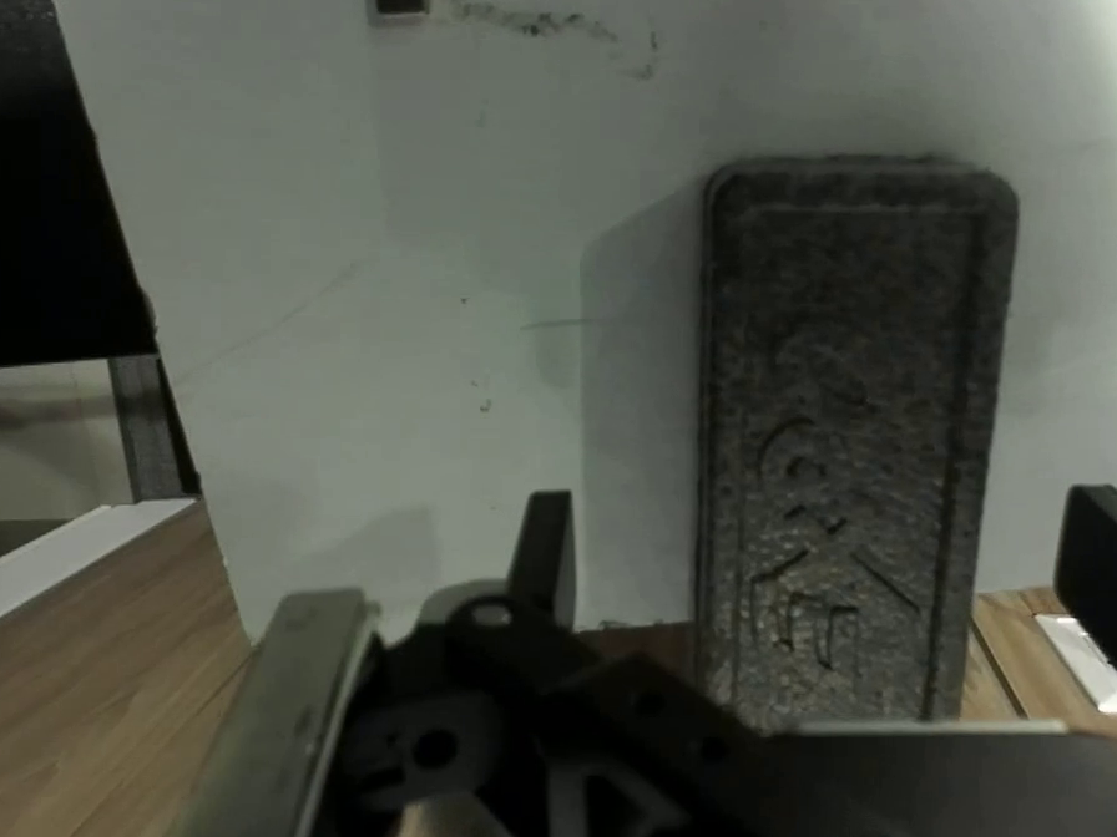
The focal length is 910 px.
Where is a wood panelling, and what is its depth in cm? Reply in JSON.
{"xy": [50, 678], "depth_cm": 74.9}
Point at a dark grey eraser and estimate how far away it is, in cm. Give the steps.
Position in the image: (853, 417)
Endpoints: (698, 437), (990, 450)
Size in the image = √((990 − 698)² + (450 − 437)²) = 292 px
Actual size ≈ 5.5 cm
Distance from the camera = focal length × actual size ÷ size in the image = 910 × 5.5 ÷ 292 = 17.1 cm
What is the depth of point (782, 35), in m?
0.169
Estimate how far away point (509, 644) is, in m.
0.107
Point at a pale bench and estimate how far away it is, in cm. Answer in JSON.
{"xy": [423, 293], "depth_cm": 18.8}
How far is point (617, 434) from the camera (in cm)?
19.2
